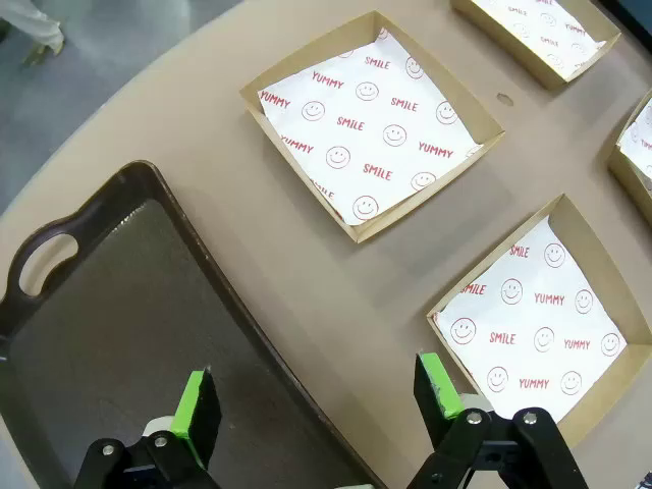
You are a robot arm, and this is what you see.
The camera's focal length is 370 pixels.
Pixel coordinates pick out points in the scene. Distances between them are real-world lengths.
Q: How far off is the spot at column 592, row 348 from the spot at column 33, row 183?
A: 20.7in
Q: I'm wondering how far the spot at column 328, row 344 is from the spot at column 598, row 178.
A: 10.2in
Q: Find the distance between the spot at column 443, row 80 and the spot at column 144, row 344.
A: 11.8in
